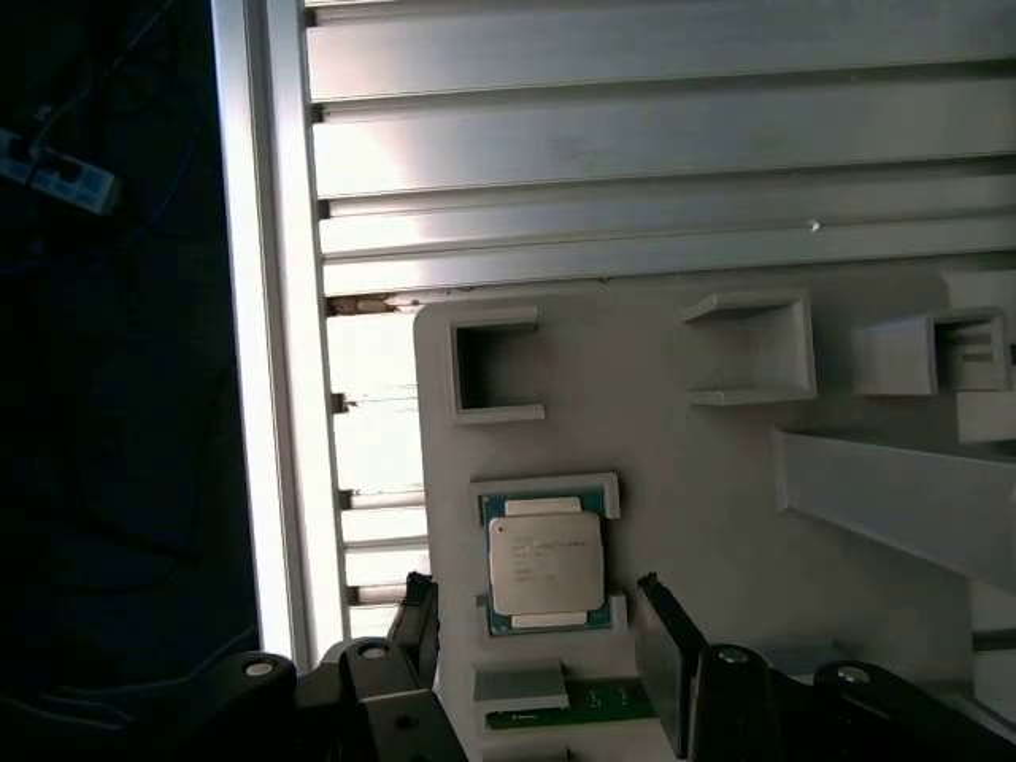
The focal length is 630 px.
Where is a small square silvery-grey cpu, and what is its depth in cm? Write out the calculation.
Location: (545, 556)
Edge pixels: (491, 567), (602, 560)
Apparent size = sqrt((602 - 491)^2 + (567 - 560)^2) = 111 px
Real size: about 4.2 cm
Depth = focal length * real size / apparent size = 630 * 4.2 / 111 = 23.8 cm
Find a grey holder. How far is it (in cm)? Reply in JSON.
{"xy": [759, 329], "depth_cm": 24.3}
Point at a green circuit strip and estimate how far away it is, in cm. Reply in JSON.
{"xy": [611, 699], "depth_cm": 23.8}
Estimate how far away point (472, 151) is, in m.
0.258
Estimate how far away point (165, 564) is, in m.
1.081
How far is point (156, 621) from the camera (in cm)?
108.5
